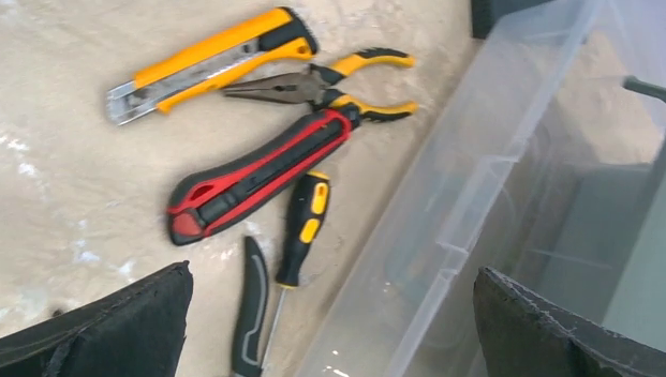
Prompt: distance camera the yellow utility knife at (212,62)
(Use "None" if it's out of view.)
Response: The distance between the lens and the yellow utility knife at (212,62) is 29.0 cm.

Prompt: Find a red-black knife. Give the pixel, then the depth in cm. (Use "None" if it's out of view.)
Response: (261,174), 30.8 cm

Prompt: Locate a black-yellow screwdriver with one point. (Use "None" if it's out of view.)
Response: (301,227)

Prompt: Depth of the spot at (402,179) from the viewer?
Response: The estimated depth of the spot at (402,179) from the camera is 39.1 cm.

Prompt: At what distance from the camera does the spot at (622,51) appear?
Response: The z-distance from the camera to the spot at (622,51) is 38.7 cm.

